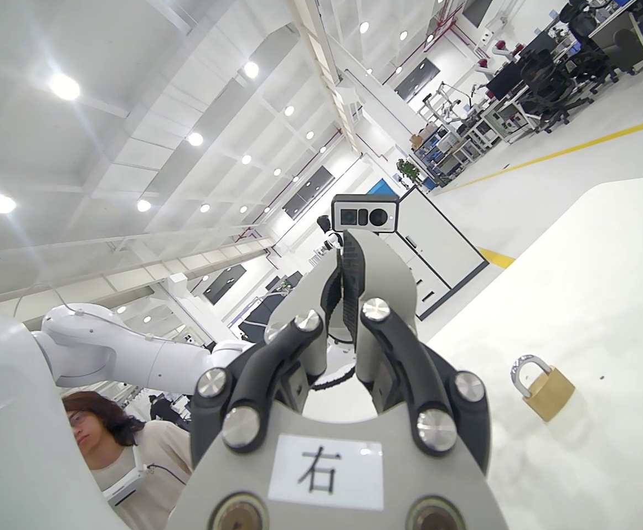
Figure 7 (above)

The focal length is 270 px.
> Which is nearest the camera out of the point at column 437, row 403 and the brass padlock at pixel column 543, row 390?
the point at column 437, row 403
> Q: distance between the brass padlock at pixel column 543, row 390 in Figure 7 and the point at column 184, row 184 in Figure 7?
roughly 4.63 m
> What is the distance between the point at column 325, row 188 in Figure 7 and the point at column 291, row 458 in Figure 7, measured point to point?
roughly 6.14 m
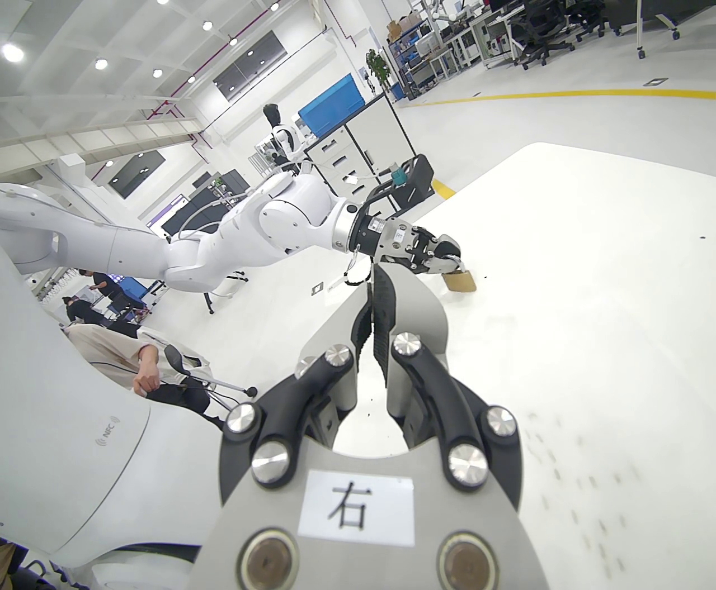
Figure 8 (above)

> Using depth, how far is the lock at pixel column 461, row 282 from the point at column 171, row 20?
roughly 5.49 m
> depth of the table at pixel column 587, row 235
roughly 0.34 m
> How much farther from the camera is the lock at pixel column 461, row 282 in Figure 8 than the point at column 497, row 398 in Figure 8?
roughly 0.12 m
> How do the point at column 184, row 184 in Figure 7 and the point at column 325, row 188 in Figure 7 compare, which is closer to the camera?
the point at column 184, row 184 in Figure 7
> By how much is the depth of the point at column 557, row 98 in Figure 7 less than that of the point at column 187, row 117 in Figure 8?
2.23 m
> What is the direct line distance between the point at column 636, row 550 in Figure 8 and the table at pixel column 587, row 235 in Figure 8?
roughly 0.33 m
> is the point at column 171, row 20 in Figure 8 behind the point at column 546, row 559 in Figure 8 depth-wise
yes
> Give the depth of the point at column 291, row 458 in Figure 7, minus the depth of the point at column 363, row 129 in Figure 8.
-1.97 m
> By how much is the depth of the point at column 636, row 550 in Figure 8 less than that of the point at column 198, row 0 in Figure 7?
2.12 m
